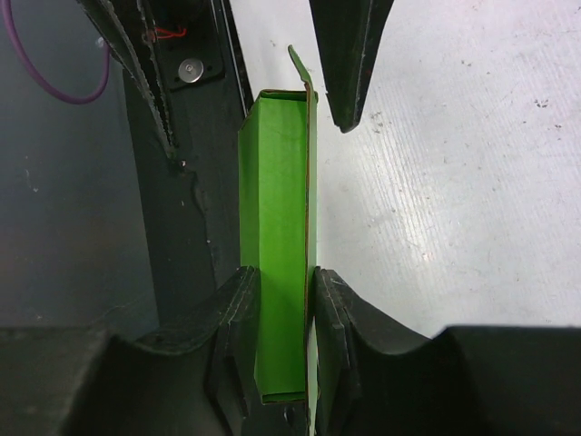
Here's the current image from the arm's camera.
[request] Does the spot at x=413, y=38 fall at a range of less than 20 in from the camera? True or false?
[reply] true
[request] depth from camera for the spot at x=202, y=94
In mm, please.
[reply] 398 mm
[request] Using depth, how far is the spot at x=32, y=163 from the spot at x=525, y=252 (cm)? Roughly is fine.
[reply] 54 cm
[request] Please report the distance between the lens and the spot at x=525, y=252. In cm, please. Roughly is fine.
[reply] 32 cm
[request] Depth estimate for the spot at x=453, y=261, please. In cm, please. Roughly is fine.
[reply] 33 cm
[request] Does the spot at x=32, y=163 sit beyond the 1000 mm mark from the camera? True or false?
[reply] false
